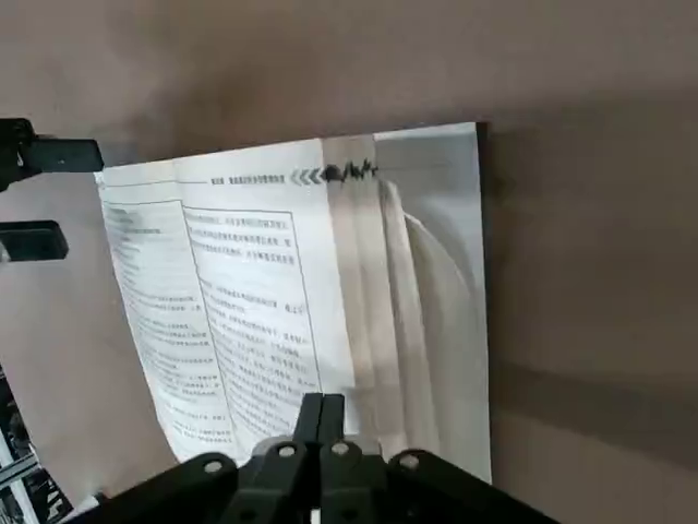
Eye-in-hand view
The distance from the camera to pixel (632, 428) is 14.7 centimetres.
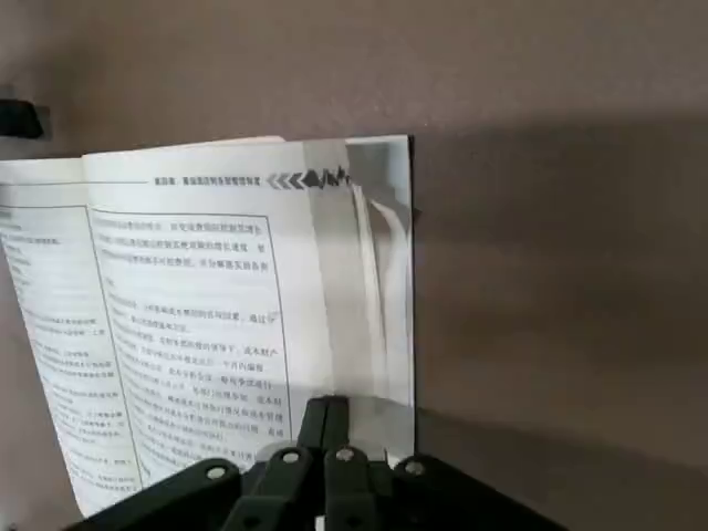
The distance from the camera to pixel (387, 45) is 12.3 centimetres.
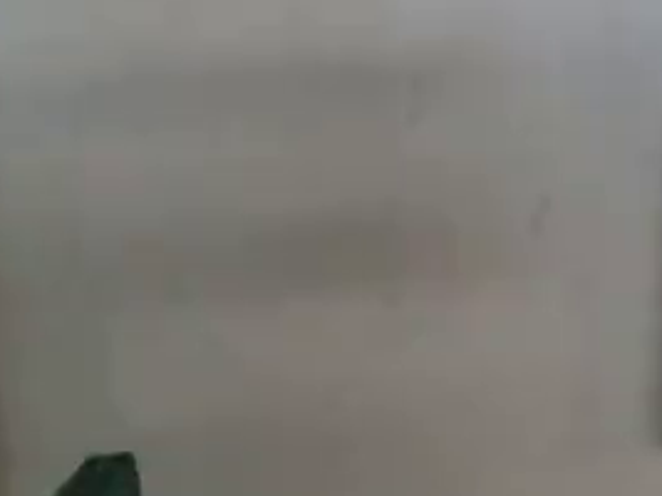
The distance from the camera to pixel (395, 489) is 56.6 centimetres.
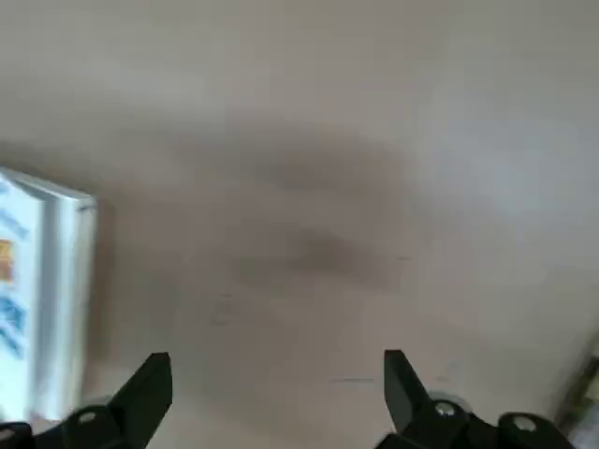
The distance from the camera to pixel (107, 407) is 10.4 centimetres.
